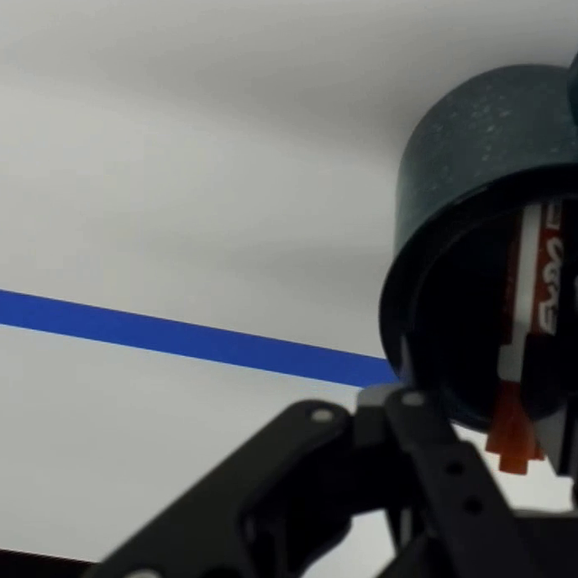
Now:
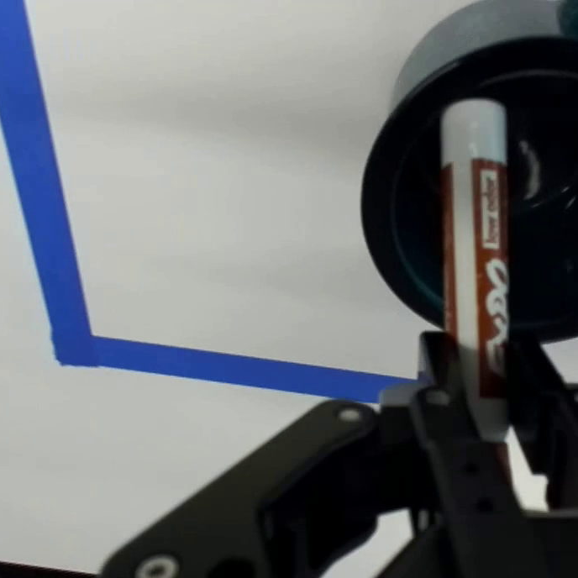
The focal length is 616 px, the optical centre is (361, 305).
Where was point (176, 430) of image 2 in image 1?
[97, 403]
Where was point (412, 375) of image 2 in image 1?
[380, 353]
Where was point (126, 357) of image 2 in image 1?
[35, 316]
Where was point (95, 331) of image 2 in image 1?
out of view
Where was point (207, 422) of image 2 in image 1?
[135, 395]
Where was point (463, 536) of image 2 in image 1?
on the gripper
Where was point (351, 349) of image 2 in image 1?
[311, 321]
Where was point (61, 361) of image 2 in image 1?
out of view
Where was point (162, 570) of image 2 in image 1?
on the gripper
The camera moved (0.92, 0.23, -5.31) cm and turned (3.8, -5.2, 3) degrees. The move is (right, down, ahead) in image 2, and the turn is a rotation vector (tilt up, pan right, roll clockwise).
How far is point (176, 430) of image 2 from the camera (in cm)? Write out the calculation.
Match in image 1: (97, 403)
Lens distortion: small
Corrected for the turn = (97, 403) rotated by (-3.8, 5.2, -3) degrees = (164, 453)
Parallax in y = 453 − 430 = 23 px
Pixels from centre = 453 − 305 = 148 px
Depth = (focal length × move down − pixels from centre × move ahead) ÷ parallax = (616 × 0.23 − 148 × (-5.31)) ÷ 23 = (141.68 − (-785.88)) ÷ 23 = 927.56 ÷ 23 = 40.3 cm
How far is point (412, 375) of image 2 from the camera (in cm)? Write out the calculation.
Match in image 1: (380, 353)
Lens distortion: small
Corrected for the turn = (380, 353) rotated by (-3.8, 5.2, -3) degrees = (440, 392)
Parallax in x = 440 − 412 = 28 px
Pixels from centre = 440 − 361 = 79 px
Depth = (focal length × move right − pixels from centre × move ahead) ÷ parallax = (616 × 0.92 − 79 × (-5.31)) ÷ 28 = (566.72 − (-419.49)) ÷ 28 = 986.21 ÷ 28 = 35.2 cm
